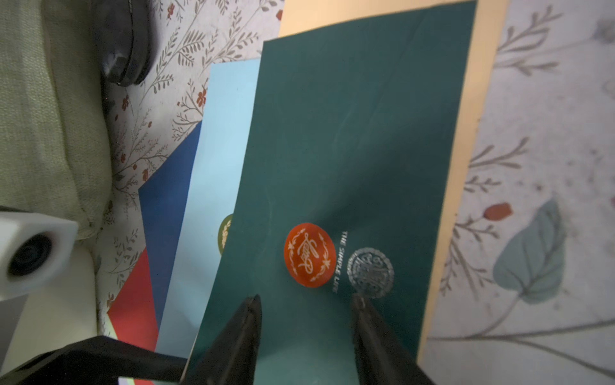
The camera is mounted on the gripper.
<question>How far is it, along the gripper's heading, from the fingertips to the orange round seal? I need it in centimetres.</question>
<answer>2.2 cm.</answer>
<question>How much do I need to move up or down, in my own frame, to center the gripper on the orange round seal? I need it in centimetres.</question>
<answer>Up by 1.5 cm.</answer>
<question>What's the lateral misalignment of the orange round seal relative to the jaws? I need it in centimetres.</question>
<answer>Right by 0.1 cm.</answer>
